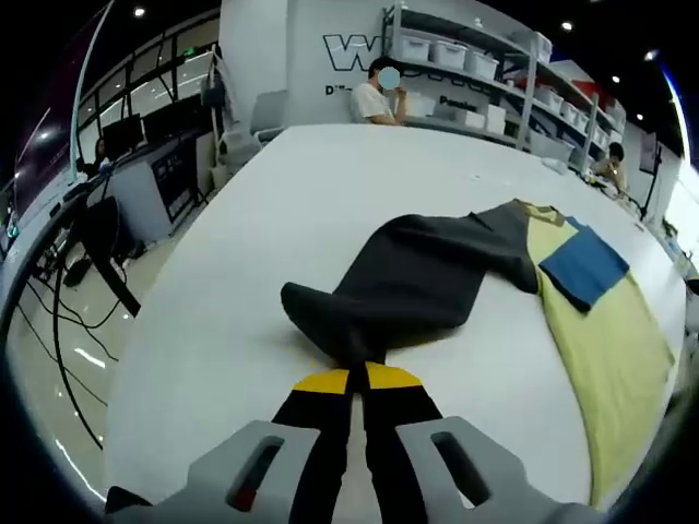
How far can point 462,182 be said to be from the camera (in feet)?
1.231

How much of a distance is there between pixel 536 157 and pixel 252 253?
55.25 inches

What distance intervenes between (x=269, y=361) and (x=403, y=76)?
2.749m

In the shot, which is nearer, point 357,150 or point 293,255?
point 293,255

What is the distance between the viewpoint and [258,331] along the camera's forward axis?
15.1 centimetres

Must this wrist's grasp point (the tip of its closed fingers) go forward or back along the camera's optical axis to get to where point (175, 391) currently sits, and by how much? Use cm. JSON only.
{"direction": "back", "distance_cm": 1.9}

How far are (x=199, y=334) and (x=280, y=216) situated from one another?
167mm

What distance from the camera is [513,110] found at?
1.989 metres

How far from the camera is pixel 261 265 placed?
0.660 feet

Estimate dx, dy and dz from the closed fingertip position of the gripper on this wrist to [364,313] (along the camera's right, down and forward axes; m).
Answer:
(0.008, -0.020, 0.009)

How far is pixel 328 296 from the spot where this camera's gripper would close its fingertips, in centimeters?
3.4

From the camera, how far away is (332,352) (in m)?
0.129

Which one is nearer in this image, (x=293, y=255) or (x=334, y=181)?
(x=293, y=255)

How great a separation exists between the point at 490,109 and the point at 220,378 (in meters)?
2.692

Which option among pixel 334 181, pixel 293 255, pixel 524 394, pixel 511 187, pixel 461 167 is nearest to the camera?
pixel 524 394

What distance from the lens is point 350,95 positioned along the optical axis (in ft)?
6.527

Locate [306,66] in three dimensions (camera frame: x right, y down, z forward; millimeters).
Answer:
(-499, -2008, 1698)

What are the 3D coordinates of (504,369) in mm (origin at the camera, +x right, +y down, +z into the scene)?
(106, 76, 127)

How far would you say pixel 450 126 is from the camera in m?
1.749

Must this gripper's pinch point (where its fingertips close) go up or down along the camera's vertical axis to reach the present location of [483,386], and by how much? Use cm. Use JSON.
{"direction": "down", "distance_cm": 3.2}

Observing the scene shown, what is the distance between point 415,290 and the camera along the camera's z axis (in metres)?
0.178

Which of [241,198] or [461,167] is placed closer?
[241,198]

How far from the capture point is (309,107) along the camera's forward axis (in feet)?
6.622

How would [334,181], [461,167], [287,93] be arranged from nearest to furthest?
[334,181] → [461,167] → [287,93]

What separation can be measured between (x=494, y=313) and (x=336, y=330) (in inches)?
5.21

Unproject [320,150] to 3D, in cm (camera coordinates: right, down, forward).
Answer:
(-8.0, -26.0, 49.0)

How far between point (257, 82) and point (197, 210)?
1327 mm
